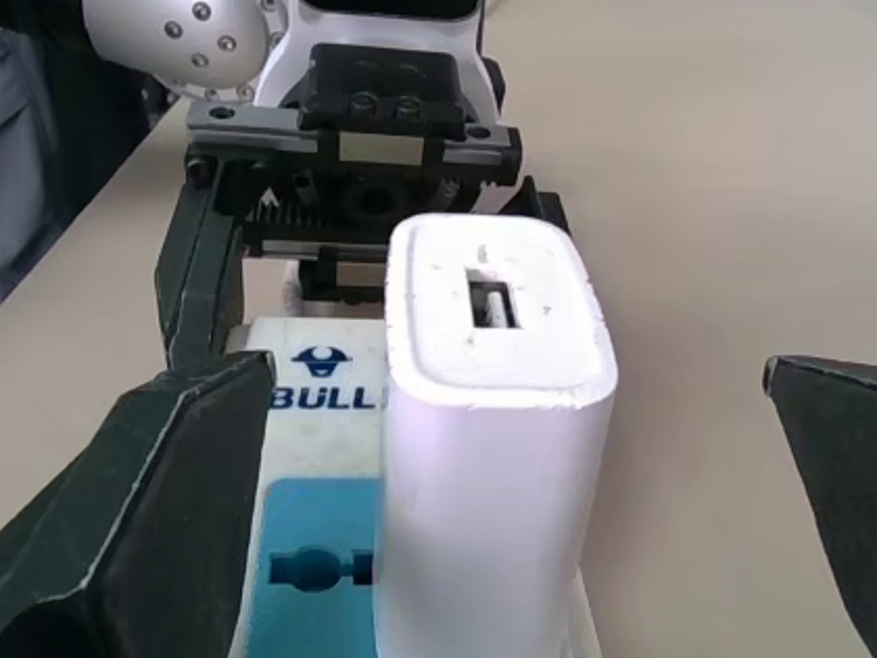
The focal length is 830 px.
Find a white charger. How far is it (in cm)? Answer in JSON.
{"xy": [502, 362], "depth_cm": 8.9}
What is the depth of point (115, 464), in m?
0.067
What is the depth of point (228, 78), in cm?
28.2
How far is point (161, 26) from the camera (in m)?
0.271
